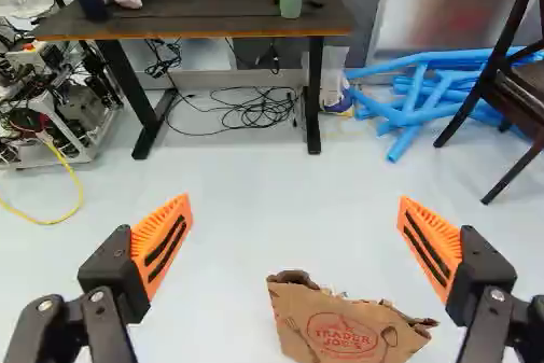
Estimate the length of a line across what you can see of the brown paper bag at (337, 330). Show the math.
Real span: about 33.4 cm
Edge pixels: (272, 307), (410, 356)
Apparent span = sqrt((410 - 272)^2 + (356 - 307)^2) = 146 px
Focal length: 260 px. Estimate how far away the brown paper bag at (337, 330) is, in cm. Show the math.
Depth = focal length * real span / apparent span = 260 * 33.4 / 146 = 59.5 cm
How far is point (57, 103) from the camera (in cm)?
99.2
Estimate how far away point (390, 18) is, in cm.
142.5
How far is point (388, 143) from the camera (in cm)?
134.8
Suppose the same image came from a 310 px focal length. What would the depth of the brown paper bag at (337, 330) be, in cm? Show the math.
Depth = focal length * real span / apparent span = 310 * 33.4 / 146 = 70.9 cm
